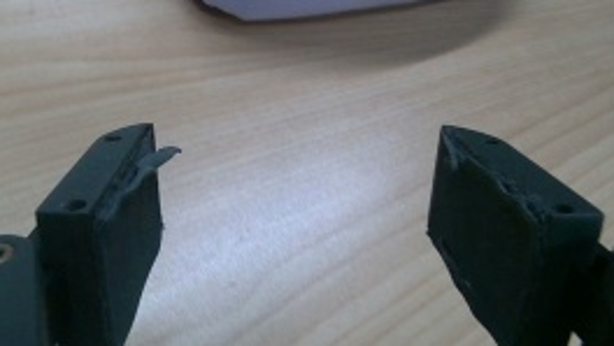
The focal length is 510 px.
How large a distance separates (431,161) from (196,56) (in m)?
0.11

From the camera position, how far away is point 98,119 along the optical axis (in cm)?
17.3

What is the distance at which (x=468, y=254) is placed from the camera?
0.10 meters

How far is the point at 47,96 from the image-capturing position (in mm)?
171

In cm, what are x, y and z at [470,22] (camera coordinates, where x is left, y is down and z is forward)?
(-8.7, -8.1, 27.7)

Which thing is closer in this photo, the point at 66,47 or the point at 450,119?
the point at 66,47

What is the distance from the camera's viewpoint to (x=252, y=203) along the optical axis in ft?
0.58

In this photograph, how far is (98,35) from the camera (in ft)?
0.63

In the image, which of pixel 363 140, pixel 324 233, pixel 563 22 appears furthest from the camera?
pixel 563 22

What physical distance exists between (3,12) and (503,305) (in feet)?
0.65

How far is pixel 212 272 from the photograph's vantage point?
159 millimetres

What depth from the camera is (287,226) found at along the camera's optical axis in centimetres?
17.7

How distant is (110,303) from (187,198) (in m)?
0.10

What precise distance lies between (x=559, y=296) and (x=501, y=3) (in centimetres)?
25.5

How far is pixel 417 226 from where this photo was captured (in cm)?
19.5

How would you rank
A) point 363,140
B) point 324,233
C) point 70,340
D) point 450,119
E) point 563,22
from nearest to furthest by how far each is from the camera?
point 70,340 < point 324,233 < point 363,140 < point 450,119 < point 563,22

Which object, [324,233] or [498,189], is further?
[324,233]

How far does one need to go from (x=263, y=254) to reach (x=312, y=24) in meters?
0.12

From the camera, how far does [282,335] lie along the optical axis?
15.6 cm

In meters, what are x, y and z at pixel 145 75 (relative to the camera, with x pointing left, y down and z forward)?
(0.062, -0.038, 0.190)

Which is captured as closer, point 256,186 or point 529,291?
point 529,291

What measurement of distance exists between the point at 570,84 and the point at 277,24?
0.16 meters

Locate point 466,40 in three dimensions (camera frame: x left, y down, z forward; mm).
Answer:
(-81, -68, 266)
